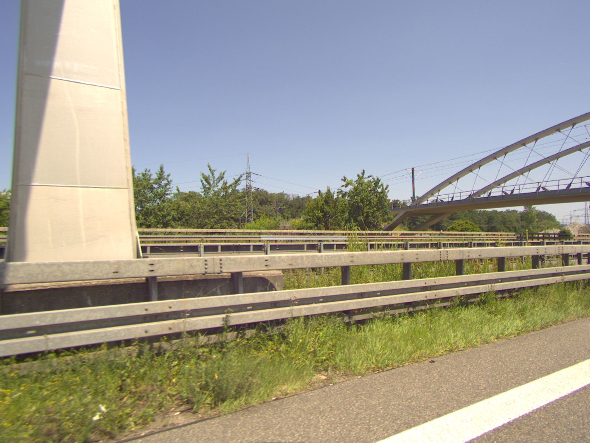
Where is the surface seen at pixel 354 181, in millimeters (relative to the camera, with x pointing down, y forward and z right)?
(-3838, 37210, 6046)

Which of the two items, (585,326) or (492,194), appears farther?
(492,194)

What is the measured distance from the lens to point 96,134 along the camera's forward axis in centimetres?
402

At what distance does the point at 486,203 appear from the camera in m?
59.5

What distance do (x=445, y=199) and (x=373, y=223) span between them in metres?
26.4

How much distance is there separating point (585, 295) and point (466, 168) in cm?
5150

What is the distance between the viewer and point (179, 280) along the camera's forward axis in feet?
13.0

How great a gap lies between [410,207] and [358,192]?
1368 inches

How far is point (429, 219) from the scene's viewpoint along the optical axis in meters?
73.2

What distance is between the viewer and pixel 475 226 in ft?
145

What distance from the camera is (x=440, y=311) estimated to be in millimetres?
5798

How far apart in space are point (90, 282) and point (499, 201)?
63.0 m

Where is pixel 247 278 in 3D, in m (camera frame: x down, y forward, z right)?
(0.69, 4.48, -0.60)

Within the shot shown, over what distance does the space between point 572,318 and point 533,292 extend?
813mm

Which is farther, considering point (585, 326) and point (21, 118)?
point (585, 326)

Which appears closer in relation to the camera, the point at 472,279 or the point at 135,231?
the point at 472,279

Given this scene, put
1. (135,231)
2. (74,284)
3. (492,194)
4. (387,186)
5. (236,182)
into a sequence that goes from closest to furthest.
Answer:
1. (74,284)
2. (135,231)
3. (236,182)
4. (387,186)
5. (492,194)

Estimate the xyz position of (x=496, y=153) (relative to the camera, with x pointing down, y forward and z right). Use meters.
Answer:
(-8.67, 49.72, 26.63)

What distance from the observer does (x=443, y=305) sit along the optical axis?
6.12 metres

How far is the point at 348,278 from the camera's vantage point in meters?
5.51

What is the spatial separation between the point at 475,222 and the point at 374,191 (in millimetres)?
16472

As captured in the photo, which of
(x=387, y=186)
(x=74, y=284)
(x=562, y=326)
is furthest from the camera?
(x=387, y=186)

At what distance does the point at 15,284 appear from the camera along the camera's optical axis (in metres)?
3.17
